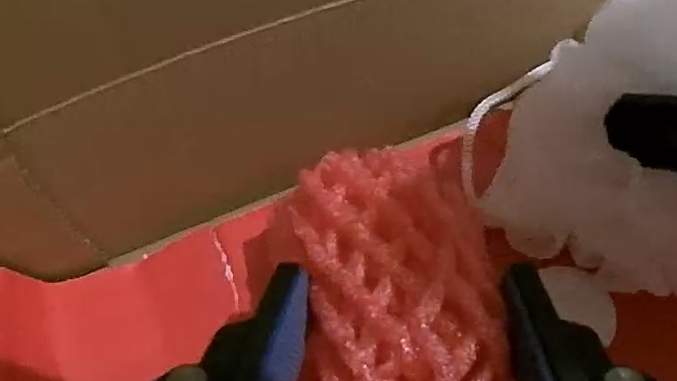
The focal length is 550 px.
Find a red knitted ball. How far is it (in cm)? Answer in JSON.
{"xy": [407, 352], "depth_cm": 9.7}
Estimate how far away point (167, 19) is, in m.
0.115
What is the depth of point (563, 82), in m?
0.141
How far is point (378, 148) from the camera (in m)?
0.188
